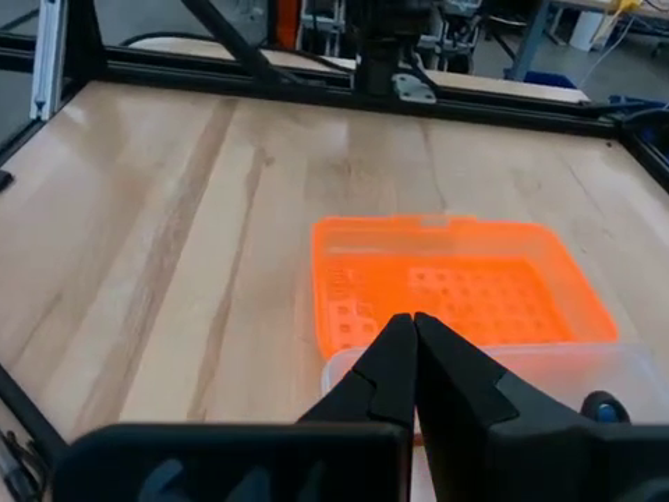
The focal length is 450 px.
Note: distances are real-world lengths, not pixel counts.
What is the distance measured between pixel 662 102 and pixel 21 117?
3310mm

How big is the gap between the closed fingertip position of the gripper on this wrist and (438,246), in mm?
288

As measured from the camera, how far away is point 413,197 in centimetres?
45.9

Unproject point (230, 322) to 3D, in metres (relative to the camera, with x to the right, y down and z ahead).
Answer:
(-0.072, 0.050, 0.321)

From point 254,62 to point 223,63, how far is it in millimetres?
61

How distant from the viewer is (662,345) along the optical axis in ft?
1.114

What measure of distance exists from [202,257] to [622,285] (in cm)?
36.7

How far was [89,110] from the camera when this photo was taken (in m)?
0.521

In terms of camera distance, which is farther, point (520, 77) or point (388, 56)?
point (520, 77)

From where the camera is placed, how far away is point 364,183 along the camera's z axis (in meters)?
0.467

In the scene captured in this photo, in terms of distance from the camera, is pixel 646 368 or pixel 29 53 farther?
pixel 29 53

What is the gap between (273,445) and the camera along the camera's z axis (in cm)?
3.5

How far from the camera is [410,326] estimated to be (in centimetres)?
9.5

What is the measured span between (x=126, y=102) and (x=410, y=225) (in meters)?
0.382

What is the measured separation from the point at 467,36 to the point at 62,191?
1.962 metres

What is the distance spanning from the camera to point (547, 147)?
1.879 feet

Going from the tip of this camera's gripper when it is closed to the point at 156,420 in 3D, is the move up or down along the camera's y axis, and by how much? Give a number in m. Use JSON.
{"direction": "down", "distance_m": 0.079}

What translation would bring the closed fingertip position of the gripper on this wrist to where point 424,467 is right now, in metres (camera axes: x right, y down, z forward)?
(0.033, 0.105, 0.144)

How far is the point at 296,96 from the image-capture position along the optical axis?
586mm

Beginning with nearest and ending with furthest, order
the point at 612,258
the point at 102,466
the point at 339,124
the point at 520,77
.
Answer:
the point at 102,466 → the point at 612,258 → the point at 339,124 → the point at 520,77

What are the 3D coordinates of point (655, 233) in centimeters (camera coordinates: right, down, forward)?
(34.3, -1.9, 45.2)

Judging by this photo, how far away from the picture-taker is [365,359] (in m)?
0.078

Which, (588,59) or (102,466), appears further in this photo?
(588,59)

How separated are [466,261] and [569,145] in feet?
1.047

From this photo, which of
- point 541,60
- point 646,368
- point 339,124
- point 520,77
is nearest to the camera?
point 646,368

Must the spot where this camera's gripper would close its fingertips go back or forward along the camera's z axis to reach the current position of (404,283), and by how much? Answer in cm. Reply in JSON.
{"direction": "forward", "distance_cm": 25.3}

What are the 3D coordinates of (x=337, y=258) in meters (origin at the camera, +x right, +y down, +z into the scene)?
(0.004, 0.006, 0.374)
